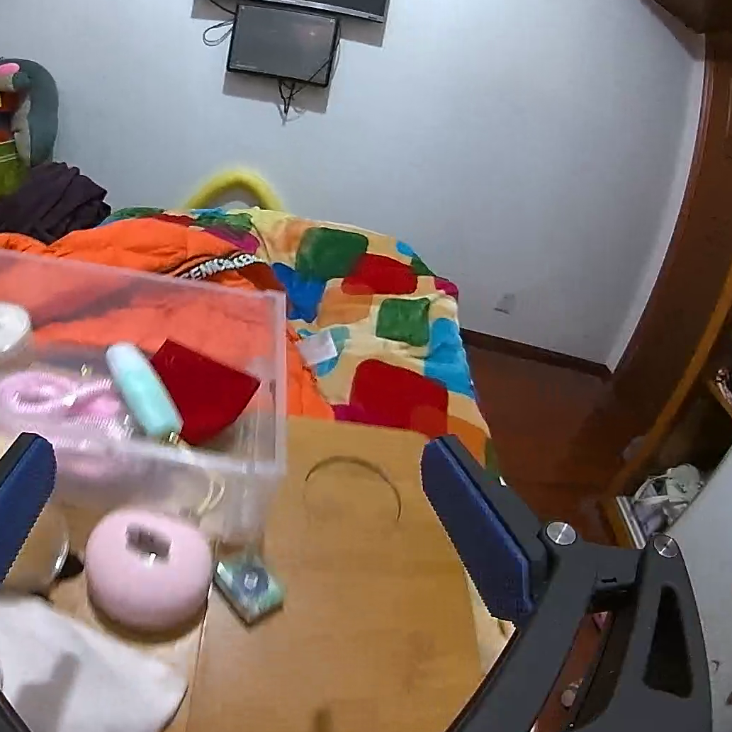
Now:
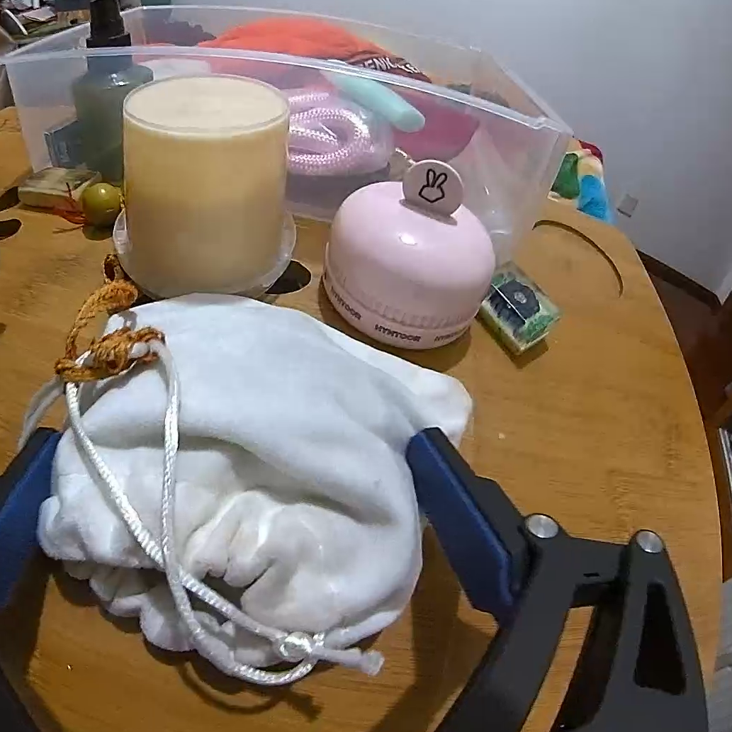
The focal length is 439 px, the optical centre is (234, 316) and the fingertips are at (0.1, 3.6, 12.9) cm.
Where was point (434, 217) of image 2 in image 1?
[150, 559]
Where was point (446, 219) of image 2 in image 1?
[160, 560]
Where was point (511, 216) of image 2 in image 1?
[255, 505]
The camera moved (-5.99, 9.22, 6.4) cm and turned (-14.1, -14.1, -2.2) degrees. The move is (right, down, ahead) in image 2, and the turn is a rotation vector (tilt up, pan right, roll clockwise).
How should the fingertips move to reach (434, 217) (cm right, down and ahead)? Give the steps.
In image 1: (150, 559)
Lens distortion: too large to triangulate
Depth ≈ 12.9 cm
Right of the camera ≈ 6.5 cm
Down from the camera ≈ -3.2 cm
Offset = (right, down, depth) - fingertips = (6.5, -3.2, 12.9) - (0.1, 3.6, 12.9) = (6.4, -6.8, 0.0) cm
Between the fingers? no
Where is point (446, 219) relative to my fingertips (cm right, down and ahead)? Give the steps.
In image 1: (160, 560)
Lens distortion: too large to triangulate
Depth ≈ 12.9 cm
Right of the camera ≈ 6.9 cm
Down from the camera ≈ -3.2 cm
Offset = (right, down, depth) - fingertips = (6.9, -3.2, 12.9) - (0.1, 3.6, 12.9) = (6.8, -6.8, 0.0) cm
Between the fingers? no
